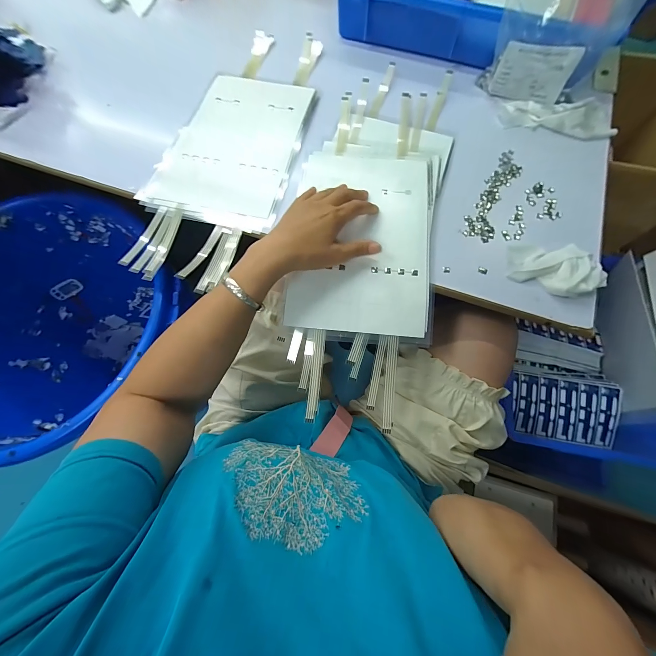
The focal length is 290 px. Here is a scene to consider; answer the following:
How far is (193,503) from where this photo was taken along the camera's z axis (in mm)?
235

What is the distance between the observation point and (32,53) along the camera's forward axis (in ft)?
1.575

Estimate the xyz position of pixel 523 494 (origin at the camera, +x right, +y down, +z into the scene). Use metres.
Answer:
(0.537, 0.456, 0.795)

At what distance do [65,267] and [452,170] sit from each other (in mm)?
920

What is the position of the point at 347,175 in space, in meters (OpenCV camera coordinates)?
(0.028, -0.216, 0.411)

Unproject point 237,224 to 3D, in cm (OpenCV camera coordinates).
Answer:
(-12.2, -14.0, 39.1)

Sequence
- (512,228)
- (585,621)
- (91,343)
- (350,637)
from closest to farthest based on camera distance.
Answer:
1. (585,621)
2. (350,637)
3. (512,228)
4. (91,343)

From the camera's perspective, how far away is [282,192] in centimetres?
40.3

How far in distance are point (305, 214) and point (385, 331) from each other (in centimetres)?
16.3

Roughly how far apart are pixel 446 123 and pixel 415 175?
0.120m

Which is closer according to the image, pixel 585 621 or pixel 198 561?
pixel 585 621

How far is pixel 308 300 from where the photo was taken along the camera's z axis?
0.356m

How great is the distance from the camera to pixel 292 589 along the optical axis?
0.657 feet

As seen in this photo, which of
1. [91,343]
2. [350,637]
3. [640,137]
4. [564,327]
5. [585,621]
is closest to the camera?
[585,621]

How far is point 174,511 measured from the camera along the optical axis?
0.226 metres

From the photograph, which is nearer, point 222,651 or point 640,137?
point 222,651

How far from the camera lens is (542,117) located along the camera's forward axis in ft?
1.395

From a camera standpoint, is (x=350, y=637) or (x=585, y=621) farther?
(x=350, y=637)

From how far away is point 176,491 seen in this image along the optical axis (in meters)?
0.247

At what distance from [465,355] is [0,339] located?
0.980m

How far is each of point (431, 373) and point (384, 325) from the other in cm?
12.0

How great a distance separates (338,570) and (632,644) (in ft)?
0.534

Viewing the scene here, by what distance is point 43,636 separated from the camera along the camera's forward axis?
0.450 feet
